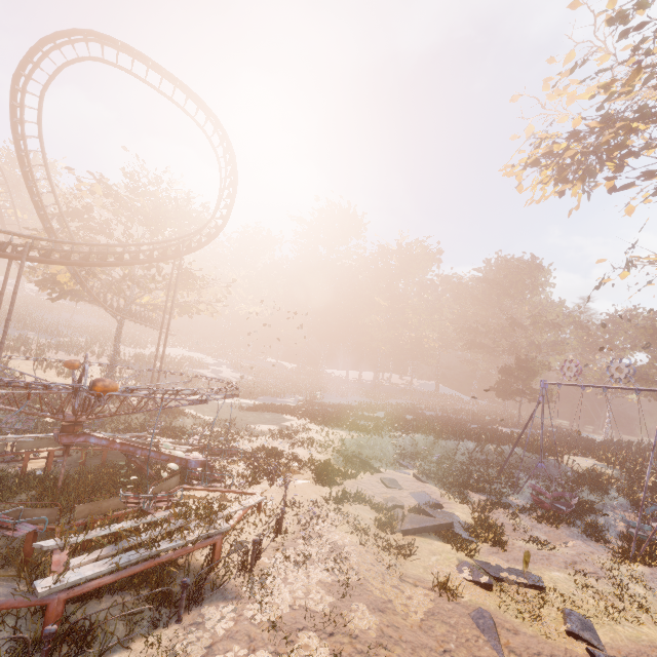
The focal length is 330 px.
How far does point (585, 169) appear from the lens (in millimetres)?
19453

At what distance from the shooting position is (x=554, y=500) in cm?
1733

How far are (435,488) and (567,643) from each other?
9.73 m

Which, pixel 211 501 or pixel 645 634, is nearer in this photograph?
pixel 645 634

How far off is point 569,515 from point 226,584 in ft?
54.6

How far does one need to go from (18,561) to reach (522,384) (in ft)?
152

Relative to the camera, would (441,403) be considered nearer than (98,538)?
No

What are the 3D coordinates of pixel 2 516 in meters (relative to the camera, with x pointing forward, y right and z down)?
(5.98, -5.93, 3.43)

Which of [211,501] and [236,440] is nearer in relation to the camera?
[211,501]

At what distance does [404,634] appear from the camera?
673cm

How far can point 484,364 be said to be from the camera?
75875 mm

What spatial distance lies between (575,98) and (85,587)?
31412 millimetres

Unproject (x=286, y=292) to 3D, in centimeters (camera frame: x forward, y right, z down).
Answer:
(7300, -924, -810)

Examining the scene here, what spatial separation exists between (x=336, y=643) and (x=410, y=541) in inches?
225

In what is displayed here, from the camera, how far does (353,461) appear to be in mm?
19344

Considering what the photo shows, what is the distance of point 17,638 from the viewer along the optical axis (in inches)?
184

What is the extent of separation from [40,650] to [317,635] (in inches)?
178

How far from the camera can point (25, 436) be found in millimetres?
13672

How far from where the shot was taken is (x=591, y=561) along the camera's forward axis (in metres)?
11.2

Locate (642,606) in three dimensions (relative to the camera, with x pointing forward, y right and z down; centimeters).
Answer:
(893, 853, 755)

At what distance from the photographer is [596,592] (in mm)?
9328

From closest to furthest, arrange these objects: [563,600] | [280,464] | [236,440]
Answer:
[563,600] < [280,464] < [236,440]

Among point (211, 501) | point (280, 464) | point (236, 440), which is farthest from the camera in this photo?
point (236, 440)
